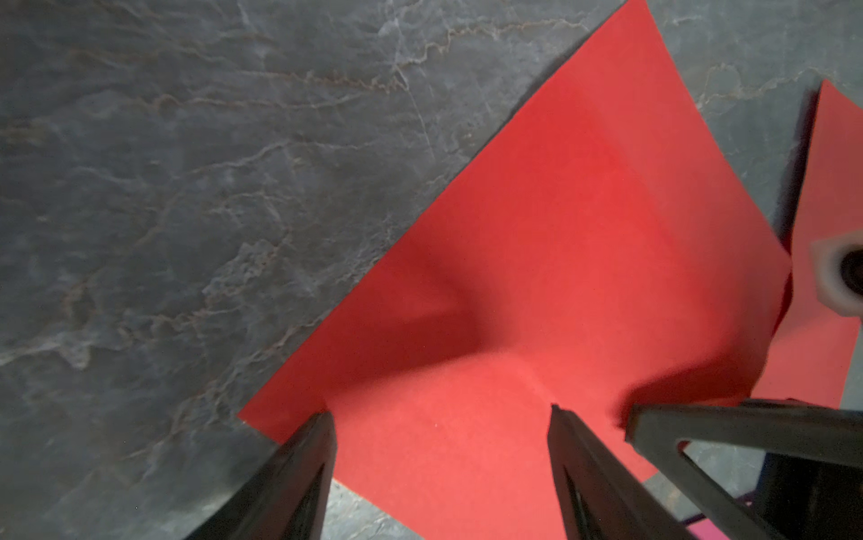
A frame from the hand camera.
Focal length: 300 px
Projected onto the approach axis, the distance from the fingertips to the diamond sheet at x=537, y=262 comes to 4.4 centimeters.
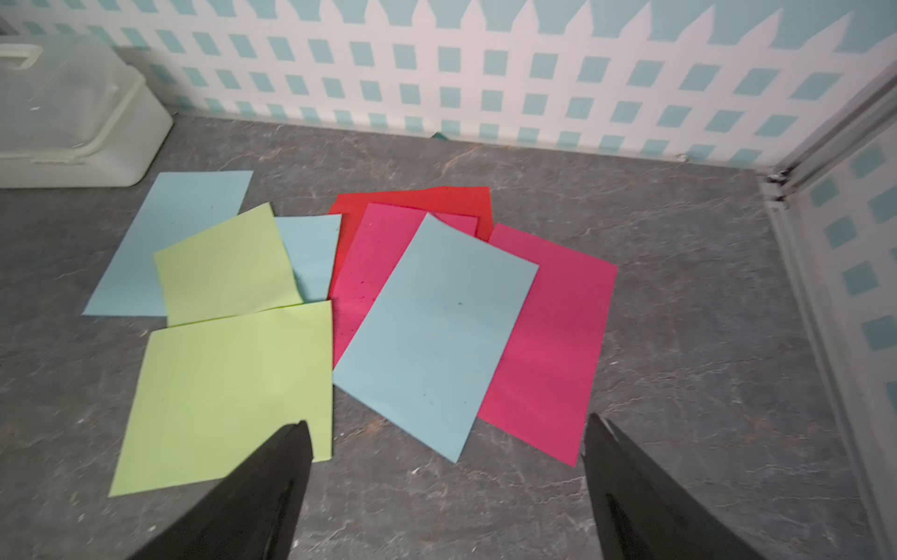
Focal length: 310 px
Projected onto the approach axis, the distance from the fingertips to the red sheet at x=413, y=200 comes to 36.1 centimeters.
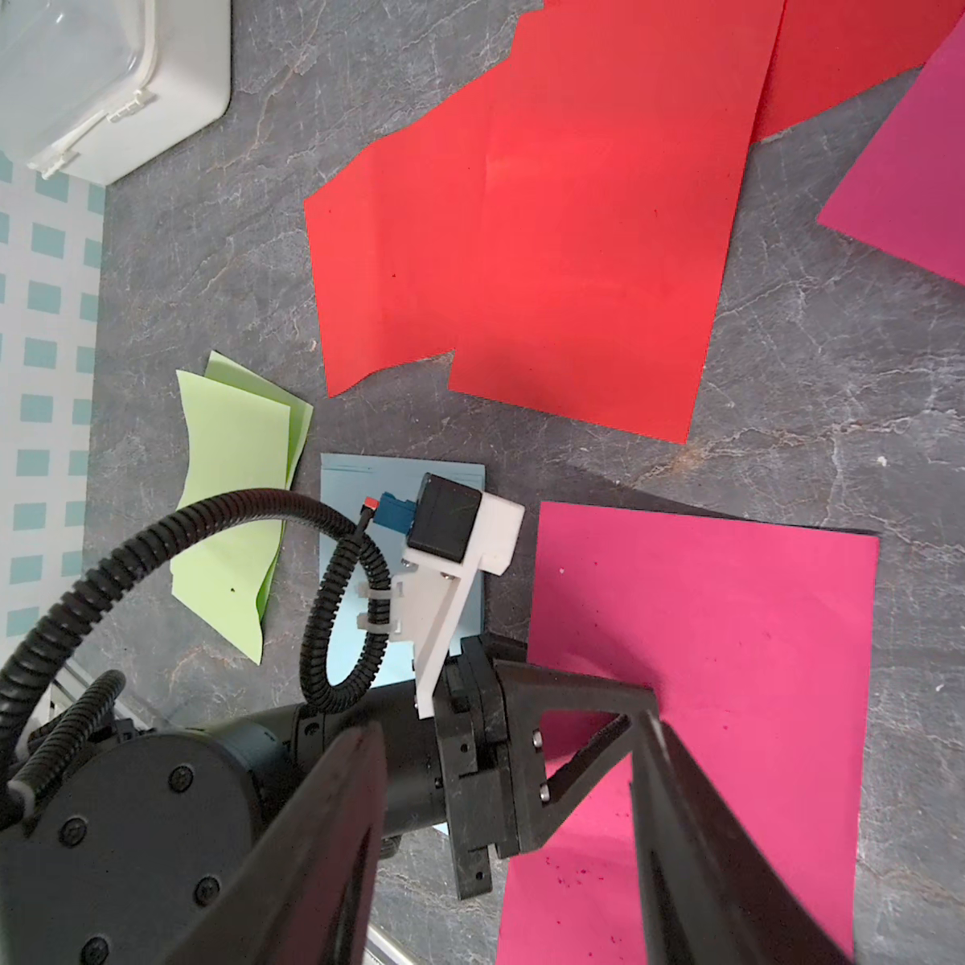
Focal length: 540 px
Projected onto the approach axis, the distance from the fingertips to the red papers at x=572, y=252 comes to 25.4 centimeters.
